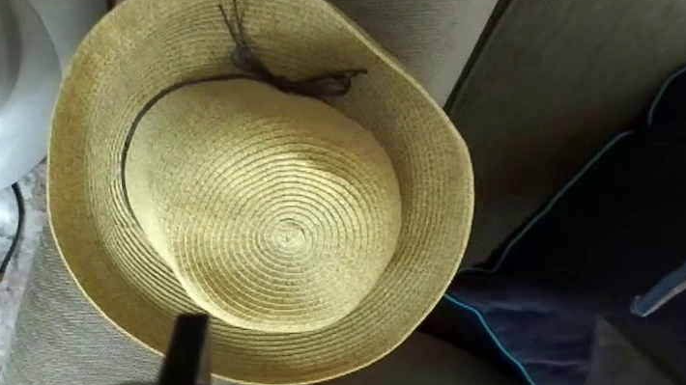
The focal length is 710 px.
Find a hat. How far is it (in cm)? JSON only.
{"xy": [261, 173], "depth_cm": 43.7}
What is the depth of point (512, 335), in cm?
63.9
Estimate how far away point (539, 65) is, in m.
0.731
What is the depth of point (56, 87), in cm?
62.5
